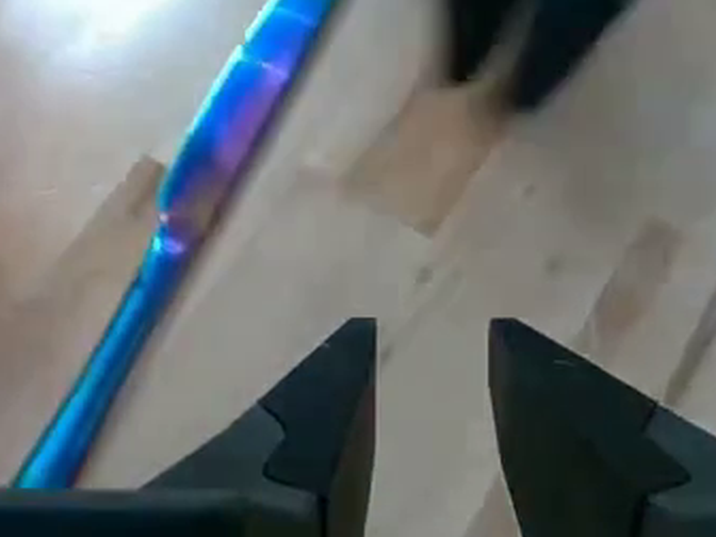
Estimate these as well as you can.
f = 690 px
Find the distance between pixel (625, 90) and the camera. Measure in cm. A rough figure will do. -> 21cm
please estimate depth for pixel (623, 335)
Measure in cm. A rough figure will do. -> 18cm
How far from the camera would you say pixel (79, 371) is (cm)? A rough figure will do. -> 20cm
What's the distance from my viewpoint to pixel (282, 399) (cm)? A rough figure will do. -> 8cm
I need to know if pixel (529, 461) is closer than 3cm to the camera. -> nope
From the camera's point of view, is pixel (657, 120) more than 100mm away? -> yep
